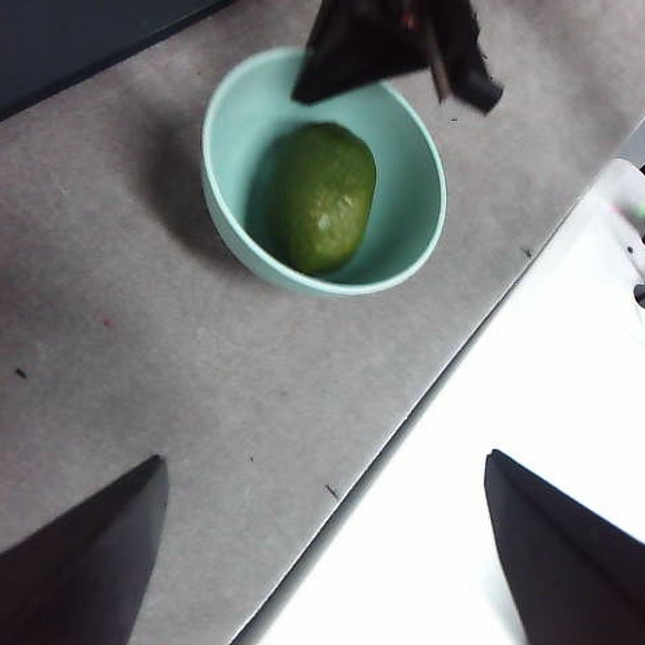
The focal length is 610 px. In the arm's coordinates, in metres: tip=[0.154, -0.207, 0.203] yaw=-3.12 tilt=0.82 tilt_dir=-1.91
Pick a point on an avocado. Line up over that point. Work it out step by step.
Avocado: pixel (323, 196)
Where the gripper would land: (190, 533)
Gap right in the image ≈ 0.044 m
Gap up in the image ≈ 0.157 m
Image right, in the arm's axes = (cos(yaw), sin(yaw)) = (cos(-3.12), sin(-3.12)) = (-1.000, -0.022)
Image up, in the arm's axes = (-sin(yaw), cos(yaw)) = (0.022, -1.000)
Move = gap right × image right + gap up × image up = 0.044 × (-1.000, -0.022) + 0.157 × (0.022, -1.000) = (-0.041, -0.158) m
Goal = tip + move = (0.154, -0.207) + (-0.041, -0.158) = (0.113, -0.365) m
Length of the move = √((-0.041)² + (-0.158)²) = 0.163 m
Lined up to begin with (within 0.02 m)? 0.163 ≥ 0.02, so no
